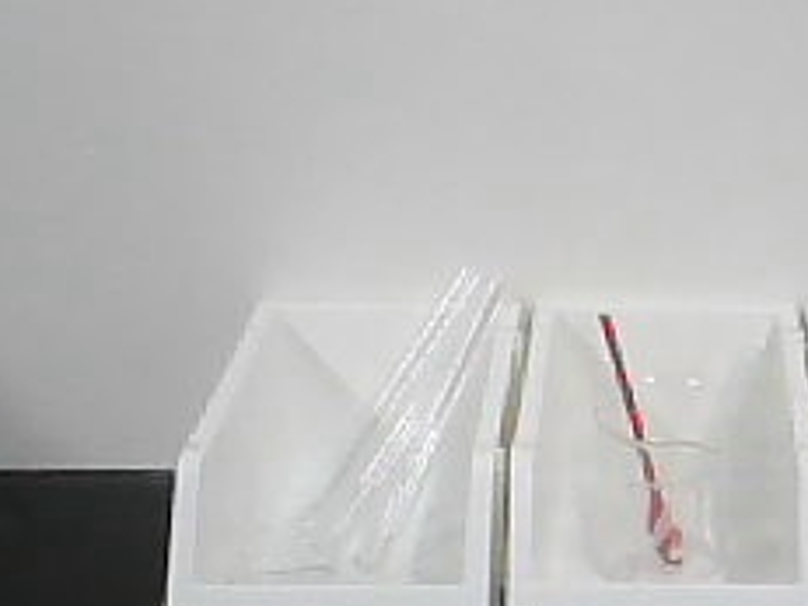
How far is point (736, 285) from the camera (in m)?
1.008
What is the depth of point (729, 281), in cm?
100.7
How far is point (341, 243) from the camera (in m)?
0.995
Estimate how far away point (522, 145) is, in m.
0.971
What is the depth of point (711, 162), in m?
0.976
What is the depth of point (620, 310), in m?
1.005
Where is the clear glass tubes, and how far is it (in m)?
(414, 432), 0.996 m
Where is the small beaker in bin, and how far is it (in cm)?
(627, 544), 96.7 cm
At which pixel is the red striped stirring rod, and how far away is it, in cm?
(669, 537), 95.9 cm
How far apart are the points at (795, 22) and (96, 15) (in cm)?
38.3
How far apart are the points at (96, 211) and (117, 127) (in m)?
0.053
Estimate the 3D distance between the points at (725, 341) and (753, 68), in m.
0.161
